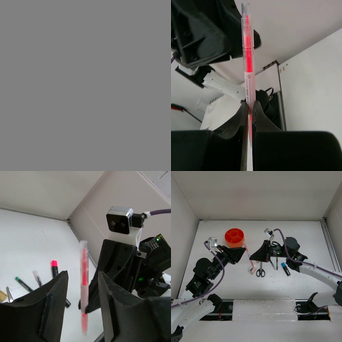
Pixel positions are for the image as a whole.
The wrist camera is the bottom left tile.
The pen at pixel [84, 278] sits 1.9 centimetres from the gripper's fingertips.
